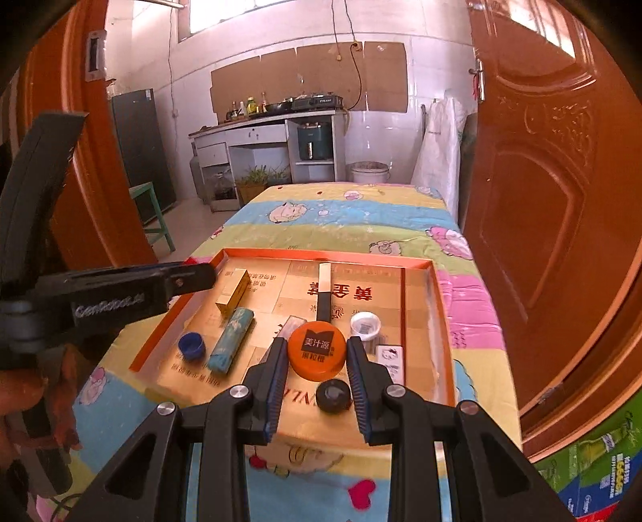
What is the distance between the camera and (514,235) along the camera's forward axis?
556mm

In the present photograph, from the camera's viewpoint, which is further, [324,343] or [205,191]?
[205,191]

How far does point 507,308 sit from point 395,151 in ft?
5.353

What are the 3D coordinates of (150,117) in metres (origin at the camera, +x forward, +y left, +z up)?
(1.704, 1.771, 1.709)

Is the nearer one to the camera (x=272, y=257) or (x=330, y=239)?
(x=272, y=257)

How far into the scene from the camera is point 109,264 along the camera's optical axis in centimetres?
26.6

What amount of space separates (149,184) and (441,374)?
5.576 ft

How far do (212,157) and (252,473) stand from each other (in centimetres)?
205.9

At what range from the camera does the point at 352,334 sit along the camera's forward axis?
244 mm

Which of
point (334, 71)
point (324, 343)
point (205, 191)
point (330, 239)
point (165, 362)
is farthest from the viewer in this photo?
point (205, 191)

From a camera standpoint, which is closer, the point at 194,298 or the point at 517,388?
the point at 194,298

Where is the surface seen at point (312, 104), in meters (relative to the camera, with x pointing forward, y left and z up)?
(1.278, 0.039, 1.121)

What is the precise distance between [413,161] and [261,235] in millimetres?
1828

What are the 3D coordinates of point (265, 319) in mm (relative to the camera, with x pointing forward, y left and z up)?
(270, 59, -43)

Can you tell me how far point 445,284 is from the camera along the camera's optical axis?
0.294m

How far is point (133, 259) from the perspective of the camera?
30.9cm

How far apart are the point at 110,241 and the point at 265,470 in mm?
351

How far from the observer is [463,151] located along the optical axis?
1.117 metres

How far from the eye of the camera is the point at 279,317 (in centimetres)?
27.1

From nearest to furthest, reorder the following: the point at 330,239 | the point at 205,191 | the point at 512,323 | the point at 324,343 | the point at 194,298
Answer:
the point at 324,343
the point at 194,298
the point at 330,239
the point at 512,323
the point at 205,191

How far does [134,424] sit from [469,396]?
0.329m

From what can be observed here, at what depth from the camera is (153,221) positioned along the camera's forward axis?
6.809 feet

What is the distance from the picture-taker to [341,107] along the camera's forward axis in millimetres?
1417
